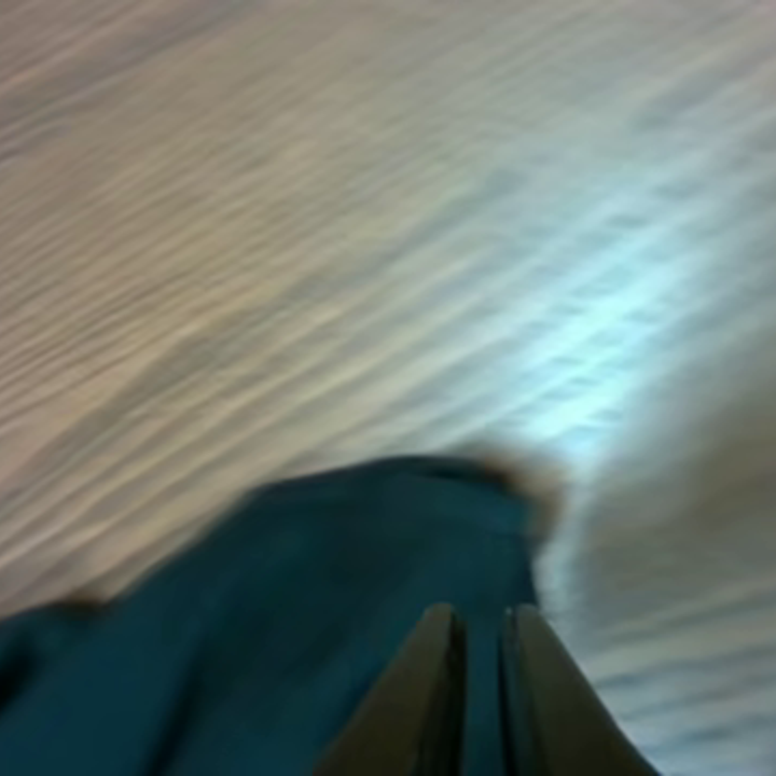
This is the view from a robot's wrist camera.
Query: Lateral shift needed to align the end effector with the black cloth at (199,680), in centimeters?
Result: left 8.2 cm
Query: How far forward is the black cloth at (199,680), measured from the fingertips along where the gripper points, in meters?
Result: 0.077 m
